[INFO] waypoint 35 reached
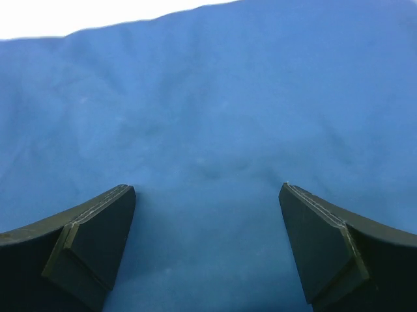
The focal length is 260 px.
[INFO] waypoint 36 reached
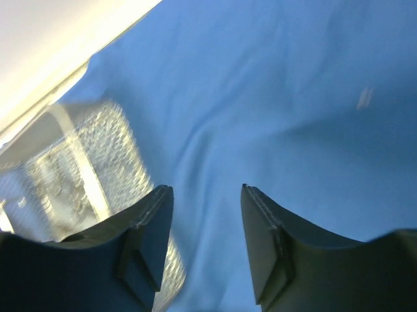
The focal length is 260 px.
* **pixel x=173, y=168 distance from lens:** 0.26 m.
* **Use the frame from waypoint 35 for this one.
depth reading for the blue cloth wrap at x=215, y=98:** 0.16 m.
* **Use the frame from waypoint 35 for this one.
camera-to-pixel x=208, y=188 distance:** 0.14 m.
